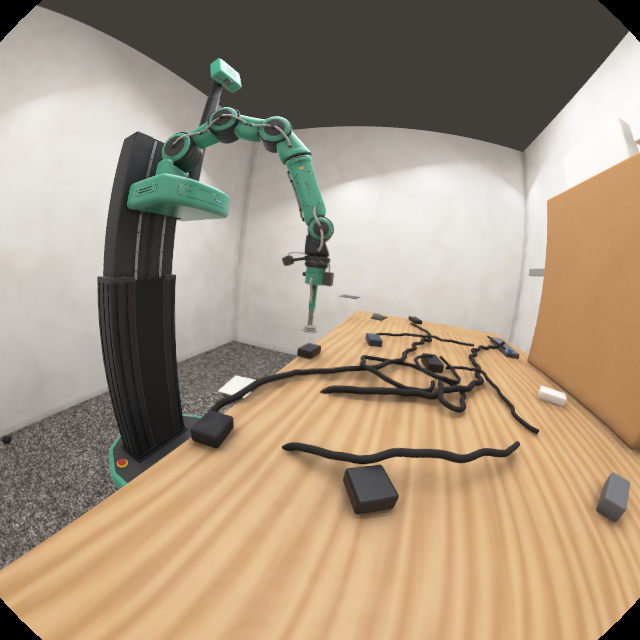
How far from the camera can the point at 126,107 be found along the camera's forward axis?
96.4 centimetres

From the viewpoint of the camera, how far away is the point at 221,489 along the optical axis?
0.233 m

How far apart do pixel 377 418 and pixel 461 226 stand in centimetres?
232.6

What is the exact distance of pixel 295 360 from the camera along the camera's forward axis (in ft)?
2.219

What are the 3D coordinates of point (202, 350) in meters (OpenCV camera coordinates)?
(-1.235, 0.320, 2.479)

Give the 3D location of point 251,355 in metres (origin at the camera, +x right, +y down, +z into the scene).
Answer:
(-0.725, 0.375, 2.619)

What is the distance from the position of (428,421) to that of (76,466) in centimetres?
151.8

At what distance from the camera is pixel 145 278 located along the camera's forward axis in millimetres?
683

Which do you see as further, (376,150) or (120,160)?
(376,150)

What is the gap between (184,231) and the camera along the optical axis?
6.391ft

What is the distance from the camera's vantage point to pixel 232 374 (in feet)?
6.916

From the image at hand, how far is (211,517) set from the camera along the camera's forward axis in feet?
0.625

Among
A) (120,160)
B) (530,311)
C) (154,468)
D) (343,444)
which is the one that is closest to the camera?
(154,468)

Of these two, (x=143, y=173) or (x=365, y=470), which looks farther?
(x=143, y=173)

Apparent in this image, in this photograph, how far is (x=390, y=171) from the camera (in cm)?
218.0

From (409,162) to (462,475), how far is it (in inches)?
104.31

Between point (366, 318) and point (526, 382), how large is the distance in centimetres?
92.7

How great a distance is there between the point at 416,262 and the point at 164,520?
247.7 centimetres

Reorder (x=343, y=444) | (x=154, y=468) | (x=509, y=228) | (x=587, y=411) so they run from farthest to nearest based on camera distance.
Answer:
1. (x=509, y=228)
2. (x=587, y=411)
3. (x=343, y=444)
4. (x=154, y=468)

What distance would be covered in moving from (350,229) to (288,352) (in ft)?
4.845

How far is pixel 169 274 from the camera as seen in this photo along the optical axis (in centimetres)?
78.2

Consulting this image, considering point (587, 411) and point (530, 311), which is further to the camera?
point (530, 311)

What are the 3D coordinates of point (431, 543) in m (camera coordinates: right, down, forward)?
(0.116, 0.232, 0.175)
